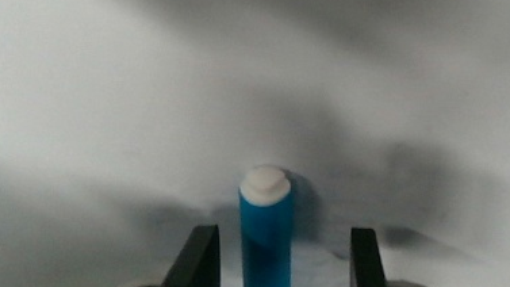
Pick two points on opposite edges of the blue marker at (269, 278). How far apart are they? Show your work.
Physical size ~ 1.5 cm
Edges: (242, 278), (291, 278)
Apparent size = 291 - 242 = 49 px
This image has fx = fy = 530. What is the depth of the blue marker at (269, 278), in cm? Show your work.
Distance from the camera = focal length * physical size / apparent size = 530 * 1.5 / 49 = 16.2 cm
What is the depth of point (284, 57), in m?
0.15
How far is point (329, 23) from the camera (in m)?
0.15
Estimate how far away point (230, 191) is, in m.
0.17
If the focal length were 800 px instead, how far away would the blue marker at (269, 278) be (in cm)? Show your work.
Distance from the camera = focal length * physical size / apparent size = 800 * 1.5 / 49 = 24.5 cm
